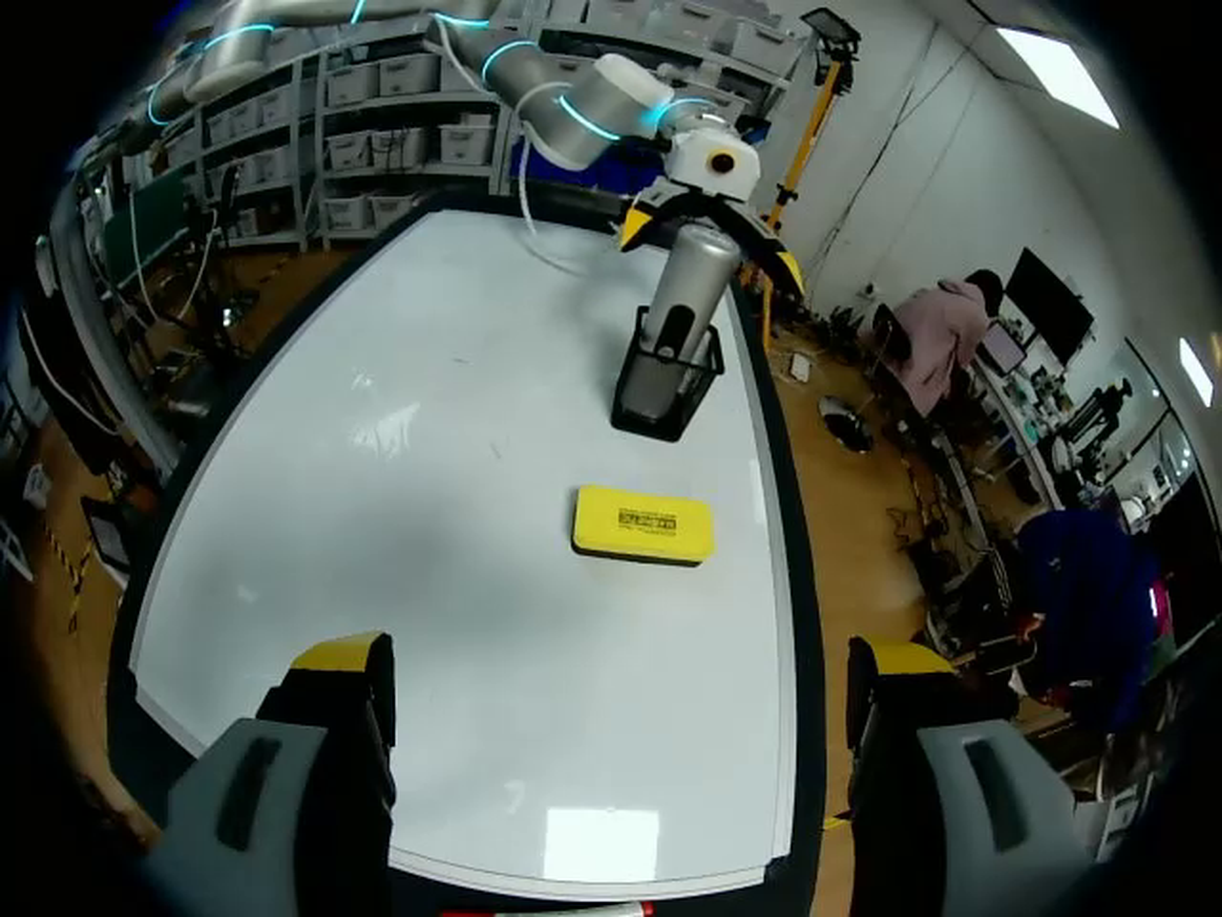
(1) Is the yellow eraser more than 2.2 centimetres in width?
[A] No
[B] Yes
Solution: B
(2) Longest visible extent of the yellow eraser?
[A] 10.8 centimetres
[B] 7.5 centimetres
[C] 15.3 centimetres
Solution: A
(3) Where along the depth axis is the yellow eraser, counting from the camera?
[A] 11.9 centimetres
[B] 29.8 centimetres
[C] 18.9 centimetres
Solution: B
